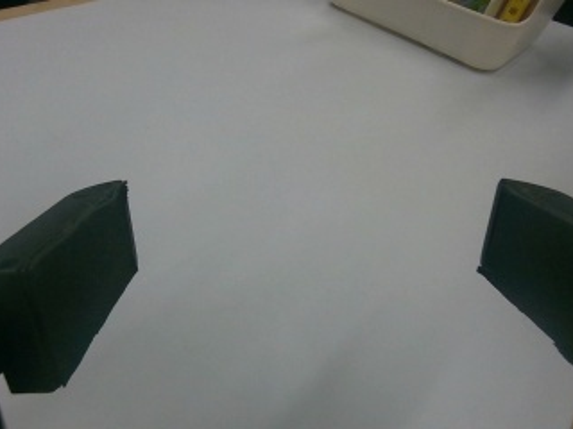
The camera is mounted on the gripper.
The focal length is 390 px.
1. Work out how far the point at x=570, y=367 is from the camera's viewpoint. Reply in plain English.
The camera's distance to the point at x=570, y=367 comes out to 18.7 cm.
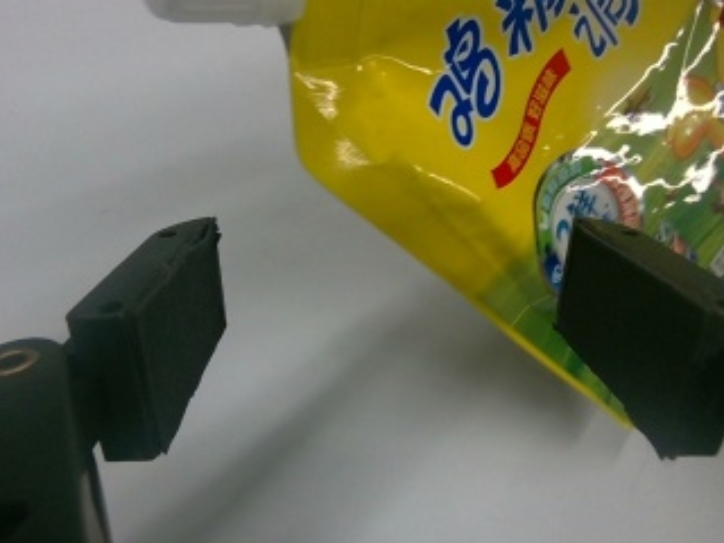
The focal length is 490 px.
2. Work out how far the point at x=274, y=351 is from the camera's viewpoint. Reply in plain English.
The camera's distance to the point at x=274, y=351 comes out to 15.9 cm.
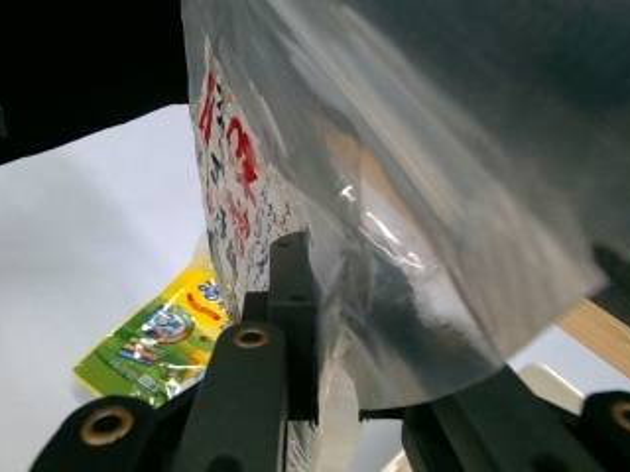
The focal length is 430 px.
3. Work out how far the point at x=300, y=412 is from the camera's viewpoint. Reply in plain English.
The camera's distance to the point at x=300, y=412 comes out to 7.9 cm.
